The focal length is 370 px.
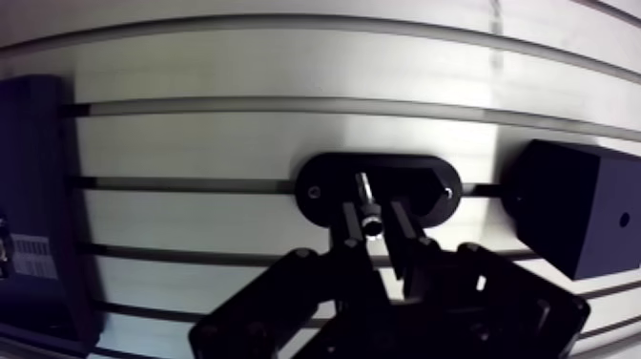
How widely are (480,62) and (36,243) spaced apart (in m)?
0.34

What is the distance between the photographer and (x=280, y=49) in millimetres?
203

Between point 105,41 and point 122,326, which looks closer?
point 105,41

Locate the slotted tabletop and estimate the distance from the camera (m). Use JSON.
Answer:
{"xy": [239, 134], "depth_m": 0.215}

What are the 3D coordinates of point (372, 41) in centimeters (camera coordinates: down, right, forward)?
(-8.4, 3.9, 20.2)

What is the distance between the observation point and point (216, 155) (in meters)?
0.22

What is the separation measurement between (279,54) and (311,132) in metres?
0.05

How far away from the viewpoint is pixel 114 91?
0.21 m

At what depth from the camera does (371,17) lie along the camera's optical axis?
0.654 feet

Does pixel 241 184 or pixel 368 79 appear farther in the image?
pixel 241 184

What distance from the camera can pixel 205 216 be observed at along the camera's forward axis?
22.7cm

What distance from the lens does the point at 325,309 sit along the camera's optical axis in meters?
0.24

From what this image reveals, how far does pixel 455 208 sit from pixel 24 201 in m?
0.31

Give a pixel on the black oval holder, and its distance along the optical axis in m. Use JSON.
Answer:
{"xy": [324, 186], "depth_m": 0.213}

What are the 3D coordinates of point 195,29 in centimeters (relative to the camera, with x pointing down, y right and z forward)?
(-9.5, -6.9, 20.4)

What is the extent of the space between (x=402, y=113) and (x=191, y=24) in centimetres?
14.2

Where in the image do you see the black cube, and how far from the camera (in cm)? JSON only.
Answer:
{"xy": [572, 220], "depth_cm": 17.2}

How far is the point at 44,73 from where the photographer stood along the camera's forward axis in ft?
0.66

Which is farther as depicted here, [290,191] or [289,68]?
[290,191]

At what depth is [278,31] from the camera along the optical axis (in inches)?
7.88
